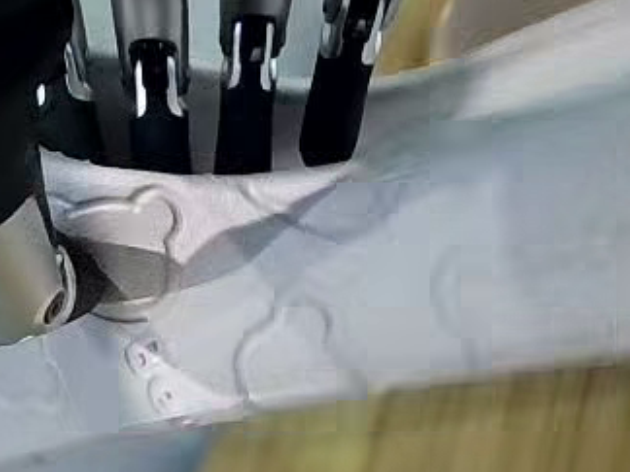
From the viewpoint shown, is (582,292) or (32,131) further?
(582,292)

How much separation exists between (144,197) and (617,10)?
4.20 inches

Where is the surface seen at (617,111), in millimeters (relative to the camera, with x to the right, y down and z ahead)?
(62, -26, 138)

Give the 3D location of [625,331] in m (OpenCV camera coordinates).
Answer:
(0.065, 0.020, 0.148)

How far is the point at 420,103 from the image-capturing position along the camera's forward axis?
0.449 feet

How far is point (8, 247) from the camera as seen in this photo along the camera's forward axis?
0.274ft

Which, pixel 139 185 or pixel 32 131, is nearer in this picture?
pixel 32 131

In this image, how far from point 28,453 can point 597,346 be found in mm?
129

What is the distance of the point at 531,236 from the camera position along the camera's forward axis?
139 mm

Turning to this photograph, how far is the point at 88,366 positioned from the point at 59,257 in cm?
4.1

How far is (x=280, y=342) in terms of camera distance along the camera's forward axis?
0.435ft

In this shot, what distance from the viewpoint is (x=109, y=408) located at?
0.134 metres

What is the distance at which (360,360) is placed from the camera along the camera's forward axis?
0.444 feet

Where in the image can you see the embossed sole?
(553, 247)

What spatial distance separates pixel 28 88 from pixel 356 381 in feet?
0.313

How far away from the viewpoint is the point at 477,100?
13.6 centimetres

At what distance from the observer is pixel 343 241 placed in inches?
5.17

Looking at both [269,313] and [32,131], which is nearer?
[32,131]
